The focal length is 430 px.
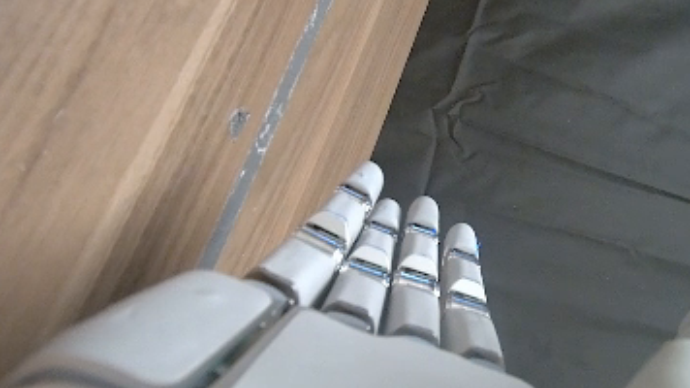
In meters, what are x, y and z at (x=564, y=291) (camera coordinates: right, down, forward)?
(0.271, 0.111, 0.479)

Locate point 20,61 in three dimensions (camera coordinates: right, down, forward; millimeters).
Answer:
(-84, -32, 145)

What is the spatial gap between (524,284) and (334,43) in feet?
1.095

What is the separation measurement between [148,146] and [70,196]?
0.035 metres

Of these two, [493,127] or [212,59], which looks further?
[493,127]

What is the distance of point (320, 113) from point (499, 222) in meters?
0.275

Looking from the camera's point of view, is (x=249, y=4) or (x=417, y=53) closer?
(x=249, y=4)

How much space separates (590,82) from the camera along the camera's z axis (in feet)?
1.844

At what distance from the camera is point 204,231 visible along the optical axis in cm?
25.3

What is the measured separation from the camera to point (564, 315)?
47.1cm

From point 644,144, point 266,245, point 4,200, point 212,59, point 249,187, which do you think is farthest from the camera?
point 644,144

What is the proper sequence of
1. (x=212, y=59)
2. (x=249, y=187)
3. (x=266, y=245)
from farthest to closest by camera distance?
(x=266, y=245), (x=249, y=187), (x=212, y=59)

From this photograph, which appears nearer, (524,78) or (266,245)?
(266,245)

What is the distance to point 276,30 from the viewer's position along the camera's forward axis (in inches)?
10.47

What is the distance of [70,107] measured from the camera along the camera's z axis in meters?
0.163

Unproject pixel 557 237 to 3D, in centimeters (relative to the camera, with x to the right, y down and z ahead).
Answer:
(26.9, 5.0, 50.0)

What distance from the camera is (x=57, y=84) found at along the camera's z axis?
15.6 cm

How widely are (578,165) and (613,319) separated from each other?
19.1 centimetres

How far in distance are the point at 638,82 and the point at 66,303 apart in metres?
0.666

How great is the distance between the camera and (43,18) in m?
0.148

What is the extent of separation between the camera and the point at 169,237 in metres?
0.227

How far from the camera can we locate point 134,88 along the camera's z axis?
184 millimetres

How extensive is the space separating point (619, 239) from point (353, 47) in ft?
1.284
